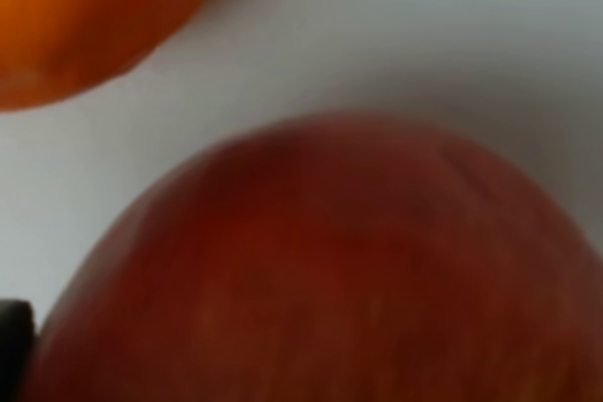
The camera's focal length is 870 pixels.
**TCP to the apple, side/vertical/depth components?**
0.5 cm left, 2.6 cm up and 2.6 cm back

